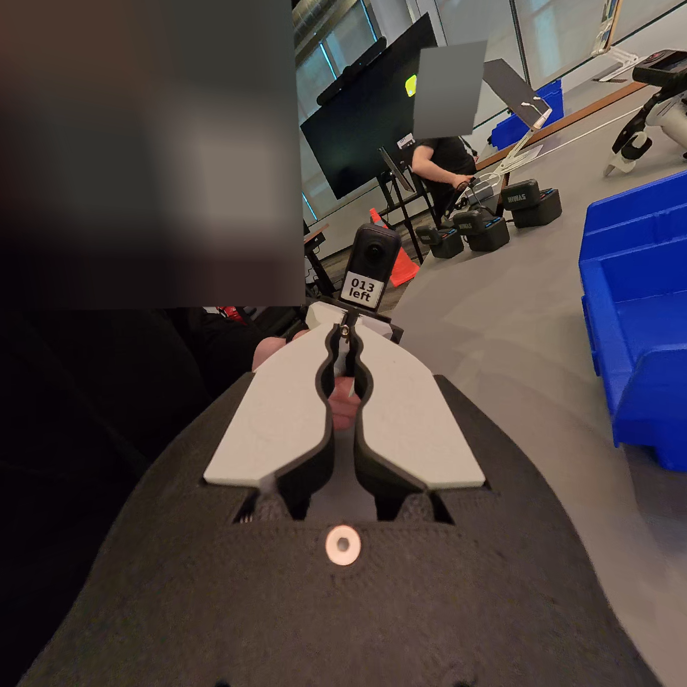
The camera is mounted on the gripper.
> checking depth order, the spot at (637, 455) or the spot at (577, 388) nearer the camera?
the spot at (637, 455)
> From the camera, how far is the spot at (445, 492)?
approximately 6.3 centimetres
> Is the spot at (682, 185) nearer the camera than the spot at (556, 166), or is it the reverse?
the spot at (682, 185)
